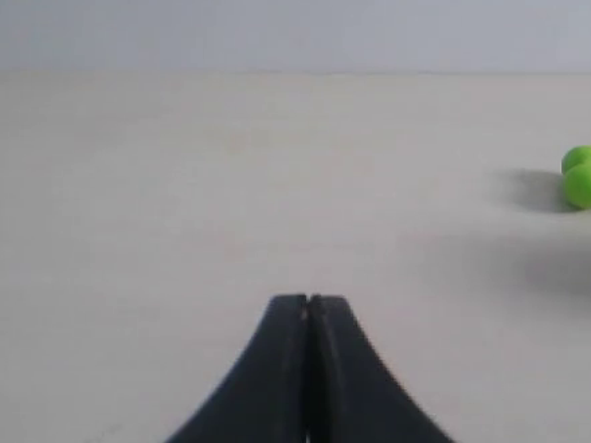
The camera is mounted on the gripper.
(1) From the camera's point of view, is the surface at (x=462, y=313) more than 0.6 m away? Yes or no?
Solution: no
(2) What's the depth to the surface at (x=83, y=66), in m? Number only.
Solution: 0.667
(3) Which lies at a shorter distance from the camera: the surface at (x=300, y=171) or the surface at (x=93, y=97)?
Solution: surface at (x=300, y=171)
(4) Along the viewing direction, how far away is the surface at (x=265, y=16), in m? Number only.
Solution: 0.626
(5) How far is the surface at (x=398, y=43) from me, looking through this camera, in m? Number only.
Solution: 0.637
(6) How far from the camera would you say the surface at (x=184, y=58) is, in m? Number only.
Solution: 0.656
